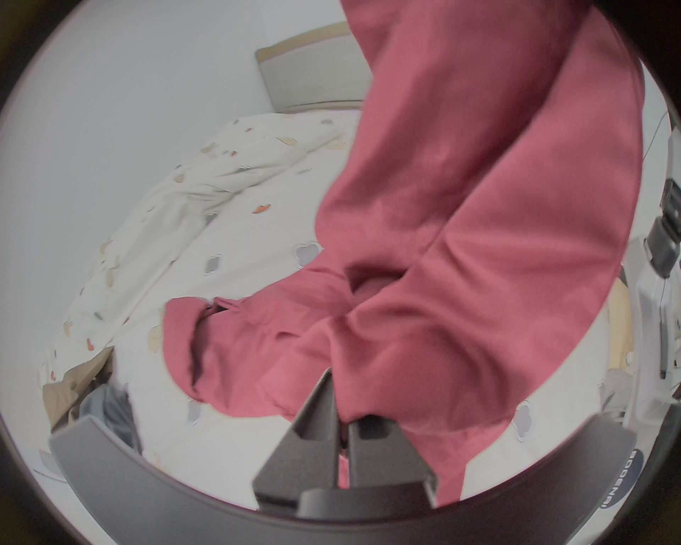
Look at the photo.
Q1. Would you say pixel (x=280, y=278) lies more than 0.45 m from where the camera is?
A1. No.

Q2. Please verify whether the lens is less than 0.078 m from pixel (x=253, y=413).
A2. No.

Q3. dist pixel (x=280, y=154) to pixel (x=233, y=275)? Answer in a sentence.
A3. It's about 0.313 m.

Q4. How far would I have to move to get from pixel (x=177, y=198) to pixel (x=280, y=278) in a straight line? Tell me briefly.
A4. About 0.342 m apart.

